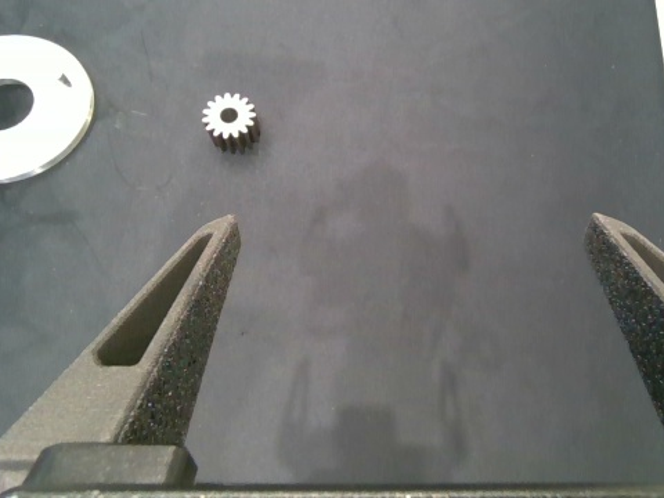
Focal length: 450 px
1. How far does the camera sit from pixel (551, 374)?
33 cm.
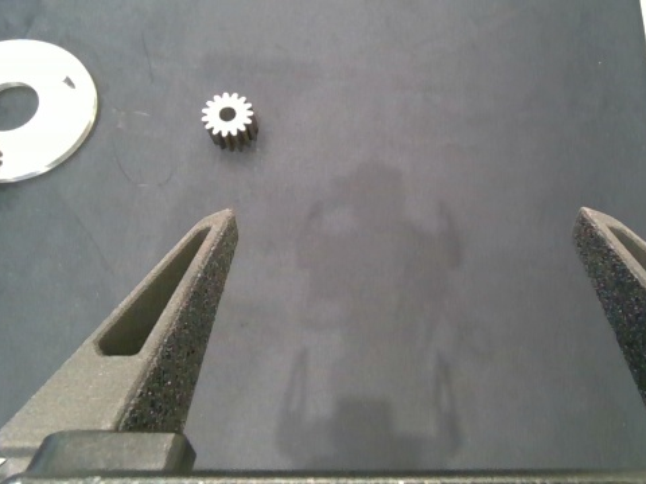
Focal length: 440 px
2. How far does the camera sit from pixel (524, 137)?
39 cm.
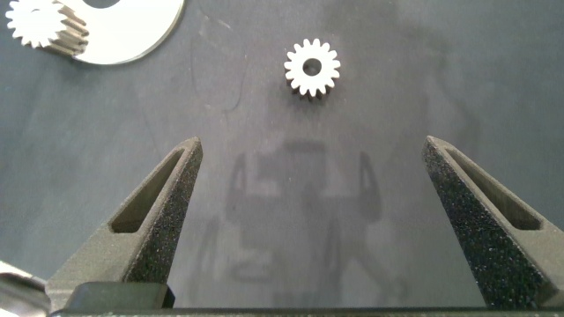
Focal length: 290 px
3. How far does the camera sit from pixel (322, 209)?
25 cm.
